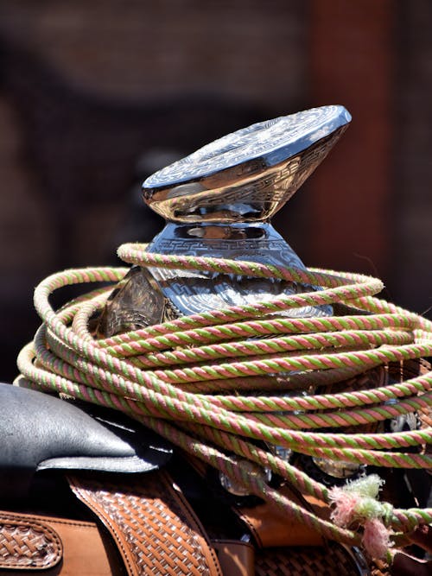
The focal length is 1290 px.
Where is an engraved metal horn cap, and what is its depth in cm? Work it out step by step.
Location: (246, 169)
Opposite edges: (155, 211), (350, 119)
Apparent span = √((350 − 155)² + (211 − 119)²) = 216 px
Physical span ≈ 10.3 cm
Depth = focal length × physical span / apparent span = 1290 × 10.3 / 216 = 61.5 cm
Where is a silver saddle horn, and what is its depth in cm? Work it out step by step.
Location: (227, 218)
Opposite edges: (108, 335), (329, 105)
Apparent span = √((329 − 108)² + (335 − 105)²) = 319 px
Physical span ≈ 15.3 cm
Depth = focal length × physical span / apparent span = 1290 × 15.3 / 319 = 61.9 cm
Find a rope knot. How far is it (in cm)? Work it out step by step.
Location: (364, 512)
Opposite edges: (348, 482), (385, 553)
Apparent span = √((385 − 348)² + (553 − 482)²) = 80 px
Physical span ≈ 3.4 cm
Depth = focal length × physical span / apparent span = 1290 × 3.4 / 80 = 54.8 cm
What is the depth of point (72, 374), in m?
0.60
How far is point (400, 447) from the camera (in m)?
0.59
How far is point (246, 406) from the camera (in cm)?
57.2
